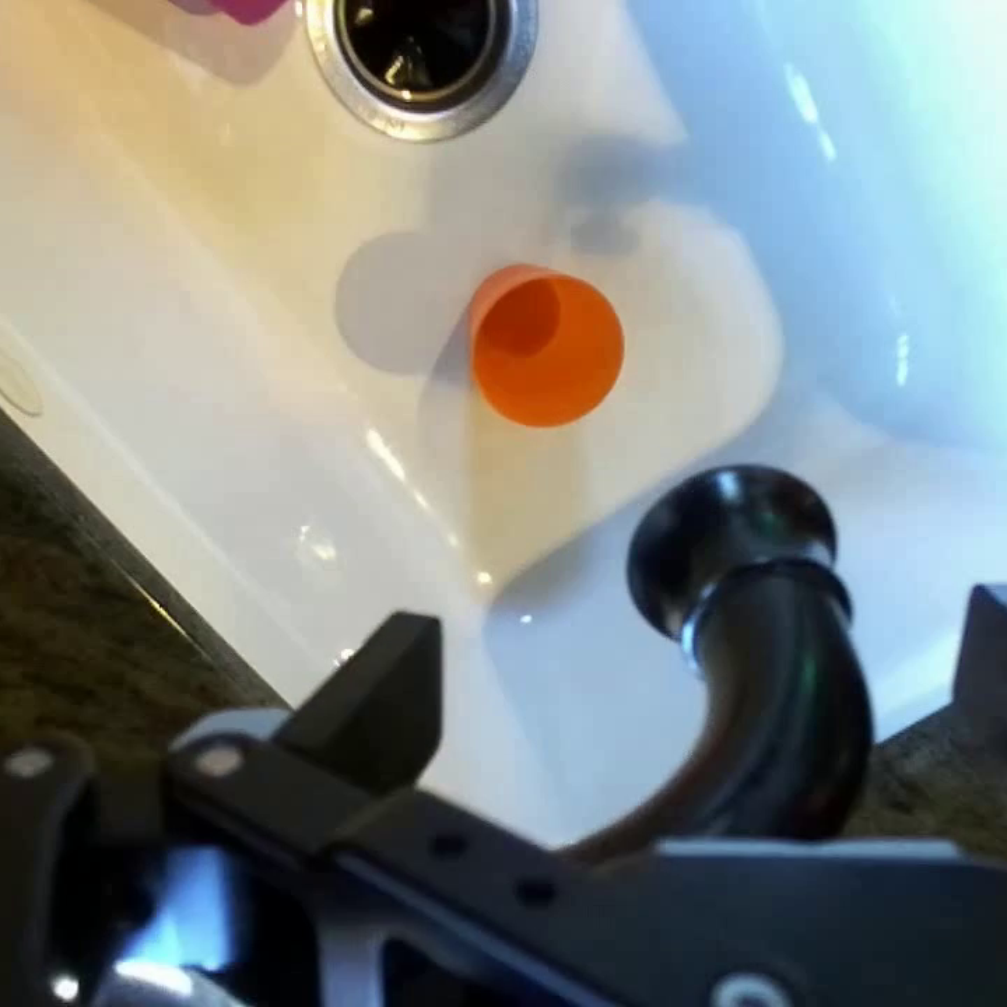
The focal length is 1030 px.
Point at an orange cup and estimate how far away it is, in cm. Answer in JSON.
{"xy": [546, 330], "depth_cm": 50.6}
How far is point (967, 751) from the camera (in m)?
0.47
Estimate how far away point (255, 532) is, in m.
0.47
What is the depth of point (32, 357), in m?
0.36
